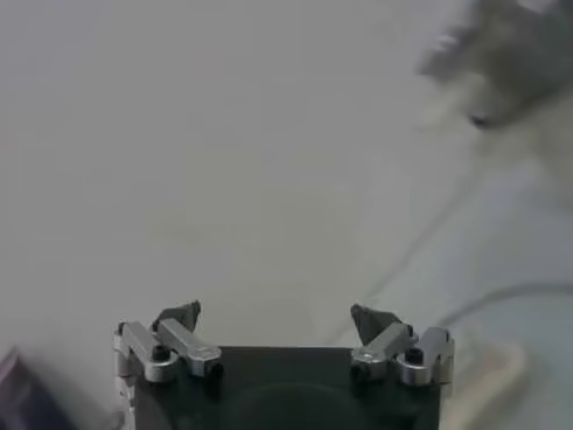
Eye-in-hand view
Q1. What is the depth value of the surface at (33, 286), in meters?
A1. 0.591 meters.

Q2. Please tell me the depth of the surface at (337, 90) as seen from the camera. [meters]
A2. 0.568 meters.

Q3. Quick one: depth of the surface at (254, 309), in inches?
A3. 24.1 inches.

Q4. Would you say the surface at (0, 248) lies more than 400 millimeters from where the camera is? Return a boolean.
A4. True

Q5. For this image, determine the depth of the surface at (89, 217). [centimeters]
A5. 58.0 centimeters.

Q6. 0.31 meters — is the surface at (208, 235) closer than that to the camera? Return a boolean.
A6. False

